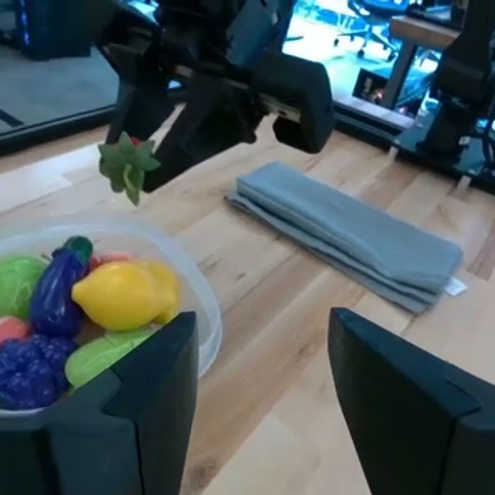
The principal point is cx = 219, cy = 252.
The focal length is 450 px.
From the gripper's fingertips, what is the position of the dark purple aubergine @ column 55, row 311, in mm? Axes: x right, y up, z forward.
[-111, -17, 163]
